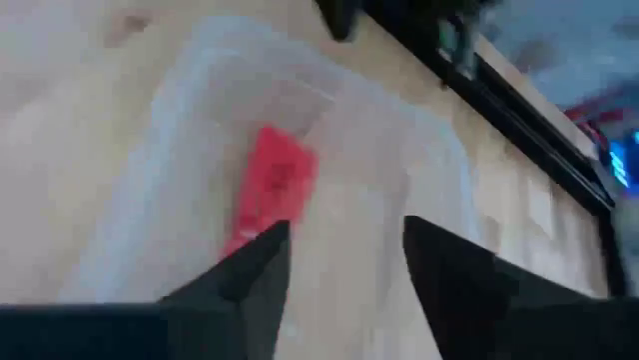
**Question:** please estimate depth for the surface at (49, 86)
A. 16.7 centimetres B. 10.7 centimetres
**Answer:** A

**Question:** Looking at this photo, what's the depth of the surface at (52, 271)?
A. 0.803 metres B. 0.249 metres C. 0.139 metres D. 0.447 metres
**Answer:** C

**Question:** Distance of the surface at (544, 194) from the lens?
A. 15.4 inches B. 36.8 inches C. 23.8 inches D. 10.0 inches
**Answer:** A

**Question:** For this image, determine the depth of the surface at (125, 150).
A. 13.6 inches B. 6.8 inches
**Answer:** B

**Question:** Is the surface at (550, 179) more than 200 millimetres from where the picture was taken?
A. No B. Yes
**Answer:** B

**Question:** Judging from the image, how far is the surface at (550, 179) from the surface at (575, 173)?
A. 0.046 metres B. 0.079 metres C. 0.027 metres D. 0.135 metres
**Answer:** A

